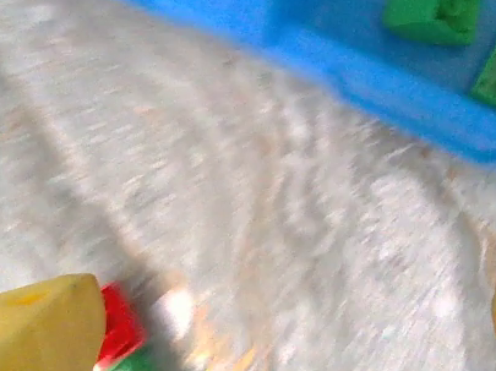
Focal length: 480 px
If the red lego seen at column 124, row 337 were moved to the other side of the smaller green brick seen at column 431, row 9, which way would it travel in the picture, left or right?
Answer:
right
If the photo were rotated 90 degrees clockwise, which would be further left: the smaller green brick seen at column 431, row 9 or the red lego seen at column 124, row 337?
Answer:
the red lego
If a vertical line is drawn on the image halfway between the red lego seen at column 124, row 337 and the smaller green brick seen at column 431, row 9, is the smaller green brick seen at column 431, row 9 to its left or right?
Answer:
right
